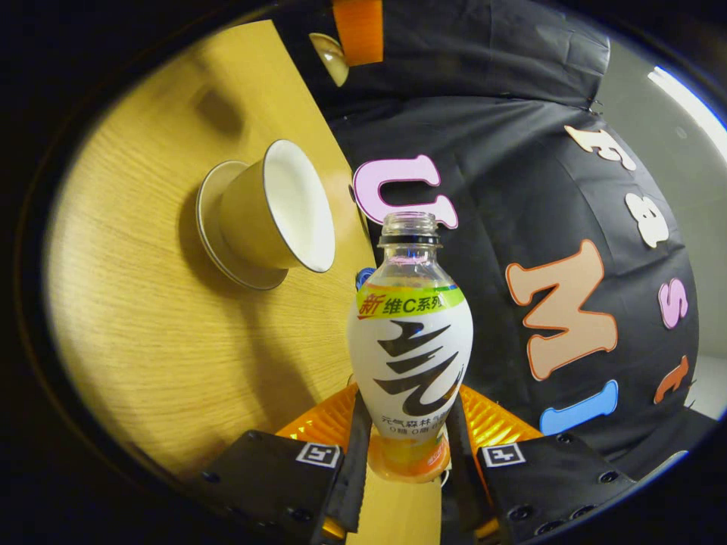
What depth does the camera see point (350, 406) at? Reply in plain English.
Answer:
In camera coordinates, point (350, 406) has a depth of 102 mm.
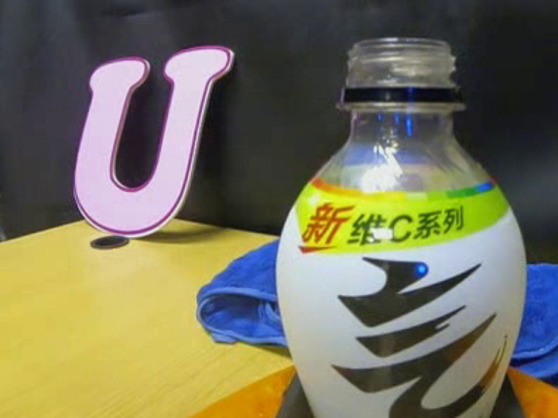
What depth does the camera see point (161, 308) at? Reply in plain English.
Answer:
In camera coordinates, point (161, 308) has a depth of 406 mm.
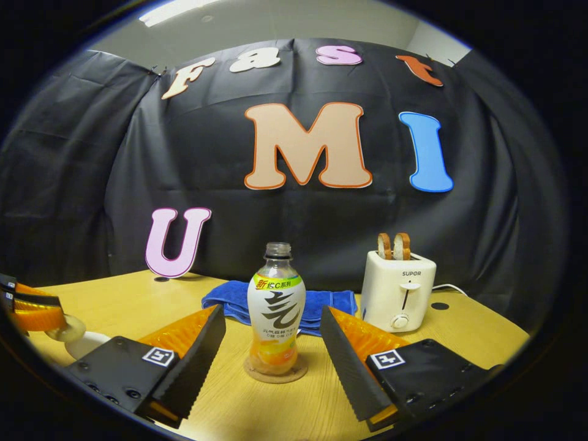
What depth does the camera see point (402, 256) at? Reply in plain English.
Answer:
In camera coordinates, point (402, 256) has a depth of 358 mm.
